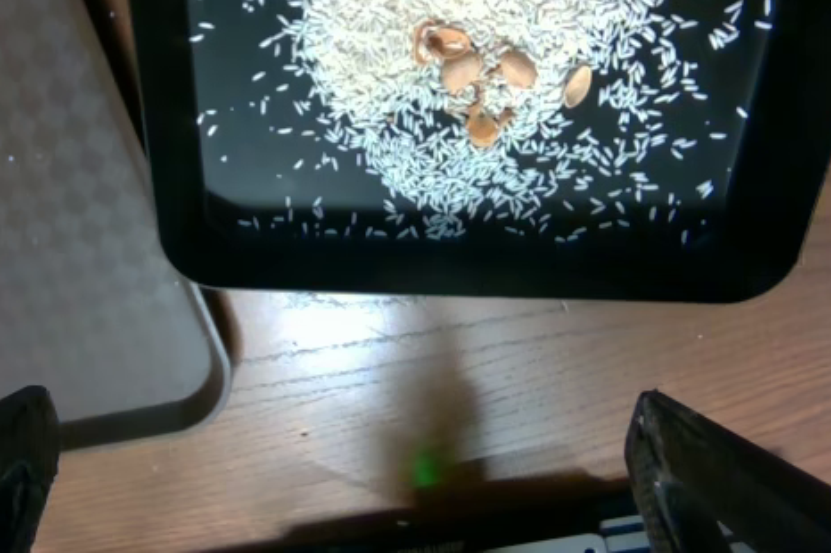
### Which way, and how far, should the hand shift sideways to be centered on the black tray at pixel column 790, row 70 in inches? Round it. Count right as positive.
7

